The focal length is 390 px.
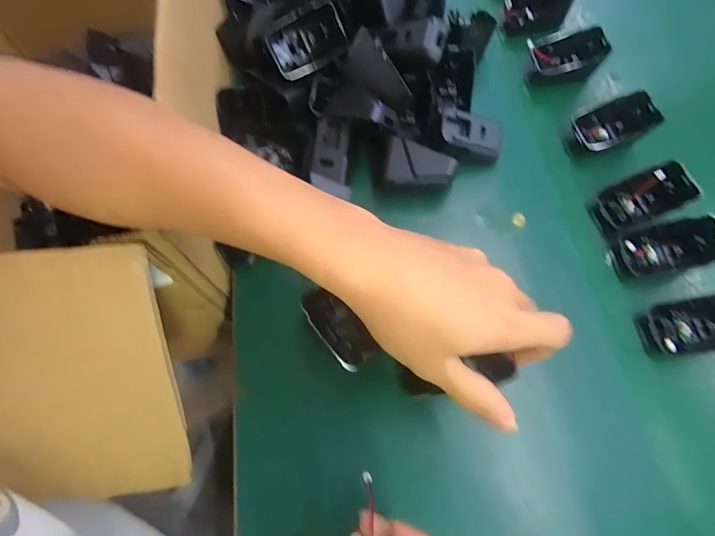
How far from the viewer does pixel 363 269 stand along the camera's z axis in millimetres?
186

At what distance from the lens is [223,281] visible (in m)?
0.34

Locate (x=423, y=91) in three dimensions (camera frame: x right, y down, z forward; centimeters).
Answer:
(6.5, -17.3, 38.4)

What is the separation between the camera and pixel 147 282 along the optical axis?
0.23 m

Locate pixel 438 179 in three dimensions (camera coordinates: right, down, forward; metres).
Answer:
(0.070, -0.076, 0.336)

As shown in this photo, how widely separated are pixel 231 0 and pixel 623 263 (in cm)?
48.3

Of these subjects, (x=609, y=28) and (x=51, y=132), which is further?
(x=609, y=28)

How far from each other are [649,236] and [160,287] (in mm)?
399

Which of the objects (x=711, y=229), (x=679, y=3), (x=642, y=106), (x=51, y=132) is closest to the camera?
(x=51, y=132)

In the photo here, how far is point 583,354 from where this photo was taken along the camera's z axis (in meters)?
0.99

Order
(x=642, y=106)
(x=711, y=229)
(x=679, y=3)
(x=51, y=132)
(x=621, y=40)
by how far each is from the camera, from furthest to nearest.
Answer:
(x=621, y=40), (x=679, y=3), (x=642, y=106), (x=711, y=229), (x=51, y=132)

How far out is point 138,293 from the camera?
237 millimetres

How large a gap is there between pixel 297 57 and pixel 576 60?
0.28 m

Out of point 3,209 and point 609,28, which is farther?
point 609,28

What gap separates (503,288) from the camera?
209 mm

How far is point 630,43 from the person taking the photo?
2.502ft

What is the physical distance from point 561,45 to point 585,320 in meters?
0.74

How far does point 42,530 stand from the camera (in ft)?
0.77

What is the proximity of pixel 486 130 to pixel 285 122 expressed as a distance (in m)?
0.18

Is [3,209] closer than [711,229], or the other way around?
[3,209]

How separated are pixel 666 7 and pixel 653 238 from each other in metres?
0.64

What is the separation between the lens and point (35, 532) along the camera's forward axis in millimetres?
232

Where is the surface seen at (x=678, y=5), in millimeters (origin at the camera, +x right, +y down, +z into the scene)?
(554, -454, 676)
